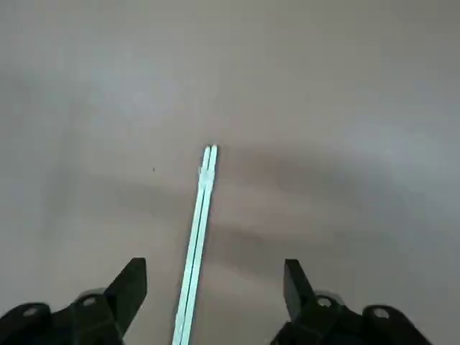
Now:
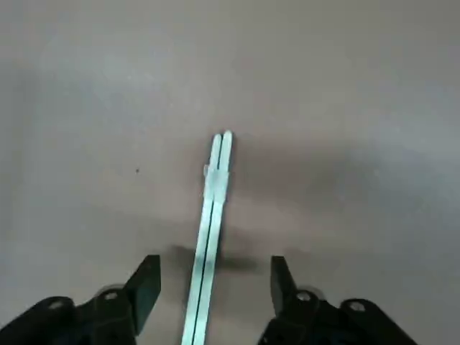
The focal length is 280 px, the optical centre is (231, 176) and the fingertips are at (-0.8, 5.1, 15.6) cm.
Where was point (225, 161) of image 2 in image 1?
[212, 164]
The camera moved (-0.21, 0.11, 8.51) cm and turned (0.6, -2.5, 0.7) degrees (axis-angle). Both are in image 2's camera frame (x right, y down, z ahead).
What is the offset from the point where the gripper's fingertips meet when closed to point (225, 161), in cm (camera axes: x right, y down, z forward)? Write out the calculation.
In image 1: (212, 164)
Lens distortion: small
Corrected for the turn = (212, 164) rotated by (-0.6, 2.5, -0.7) degrees = (224, 167)
Shift in y = 167 − 161 = 6 px, too small to triangulate
Estimated depth ≈ 16.4 cm
Right of the camera = (x − centre x) × depth / focal length = (225 − 231) × 16.4 / 280 = -0.4 cm
Down from the camera = (y − centre y) × depth / focal length = (161 − 176) × 16.4 / 280 = -0.9 cm
Offset = (right, down, depth) − fingertips = (-0.4, -0.9, 16.4) − (-0.8, 5.1, 15.6) = (0.4, -6.0, 0.8) cm
Between the fingers? no
